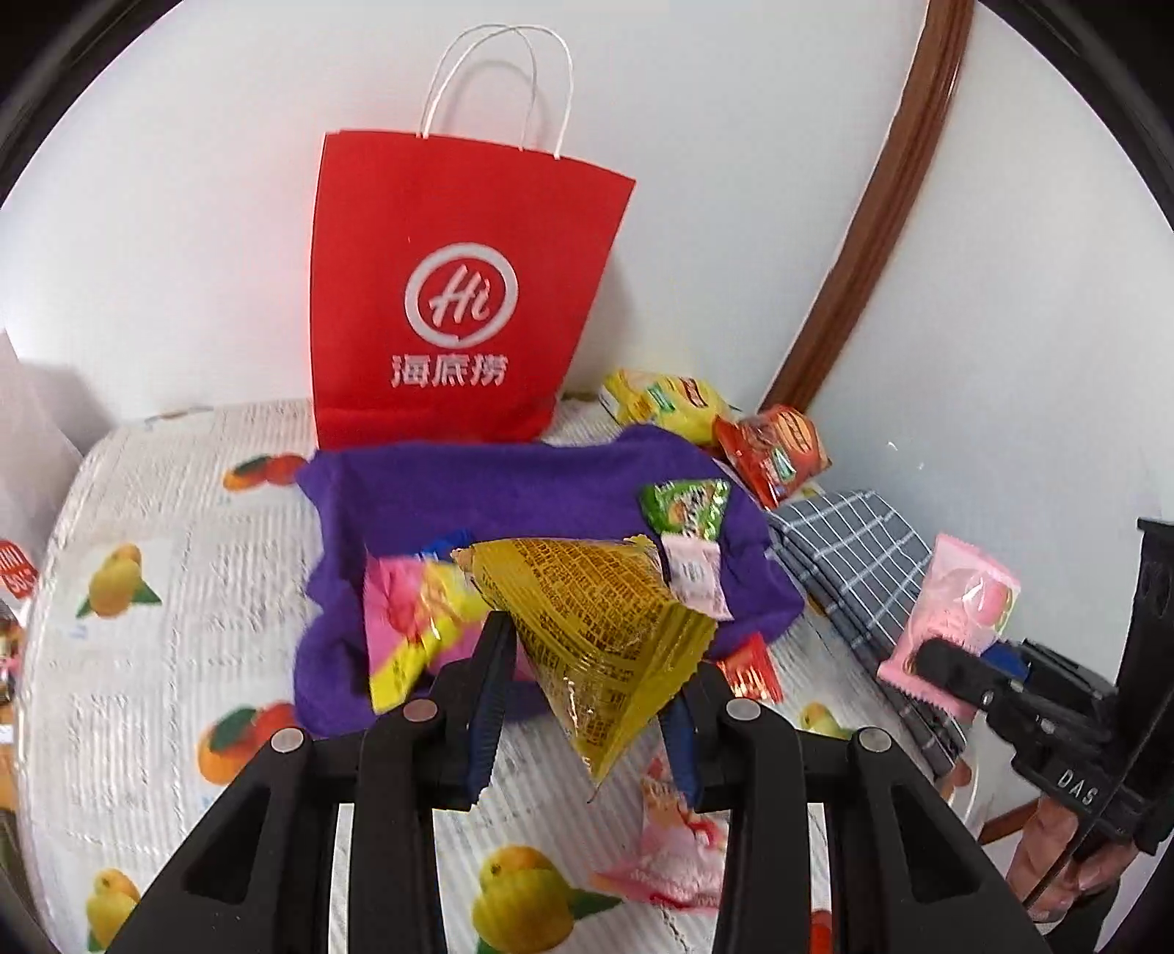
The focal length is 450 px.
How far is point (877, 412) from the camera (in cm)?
58.9
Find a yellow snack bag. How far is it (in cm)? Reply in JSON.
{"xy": [609, 643], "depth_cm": 8.8}
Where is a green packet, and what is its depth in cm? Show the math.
Position in the image: (690, 508)
Edges: (684, 480), (684, 535)
Span in the image = 535 − 480 = 55 px
Real span ≈ 4.7 cm
Distance from the camera = focal length × real span ÷ span in the image = 450 × 4.7 ÷ 55 = 38.5 cm
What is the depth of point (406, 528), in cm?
31.7
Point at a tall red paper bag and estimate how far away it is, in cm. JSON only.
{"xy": [458, 260], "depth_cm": 27.3}
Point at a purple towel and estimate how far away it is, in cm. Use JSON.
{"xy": [393, 498], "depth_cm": 32.6}
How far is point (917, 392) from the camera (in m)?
0.52
